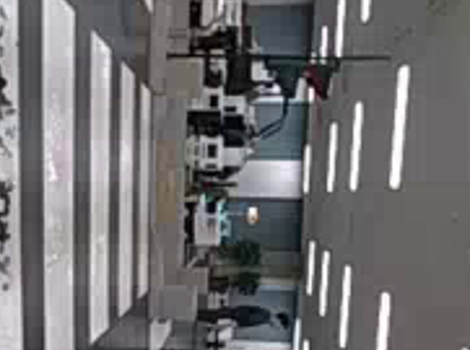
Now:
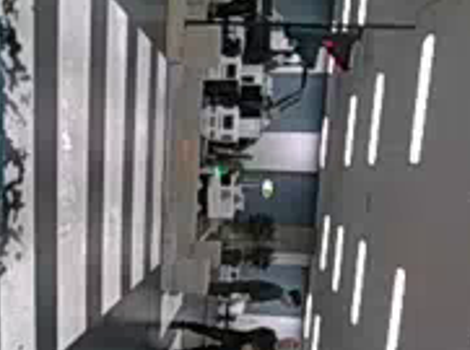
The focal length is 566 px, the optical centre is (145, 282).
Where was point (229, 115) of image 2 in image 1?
[213, 144]
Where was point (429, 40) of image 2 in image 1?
[404, 70]
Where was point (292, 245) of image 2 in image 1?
[278, 270]
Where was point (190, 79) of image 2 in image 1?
[174, 109]
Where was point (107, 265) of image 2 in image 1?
[95, 295]
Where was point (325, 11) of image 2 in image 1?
[304, 44]
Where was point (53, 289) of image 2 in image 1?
[40, 319]
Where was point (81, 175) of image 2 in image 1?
[67, 205]
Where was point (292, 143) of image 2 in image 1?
[275, 171]
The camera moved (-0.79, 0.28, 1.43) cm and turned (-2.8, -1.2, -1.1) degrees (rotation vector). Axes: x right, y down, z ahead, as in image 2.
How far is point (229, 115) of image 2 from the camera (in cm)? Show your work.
In image 1: (213, 144)
Lens distortion: small
Without the rotation = (213, 144) rotated by (2.8, 1.2, 1.1) degrees = (229, 115)
Disparity in x = 229 - 229 = 0 px, too small to triangulate
Depth by eye ~ 898.2 cm
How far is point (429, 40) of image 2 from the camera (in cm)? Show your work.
In image 1: (404, 70)
Lens distortion: small
Without the rotation = (404, 70) rotated by (2.8, 1.2, 1.1) degrees = (428, 41)
Disparity in x = 428 - 429 = -1 px, too small to triangulate
Depth by eye ~ 565.2 cm
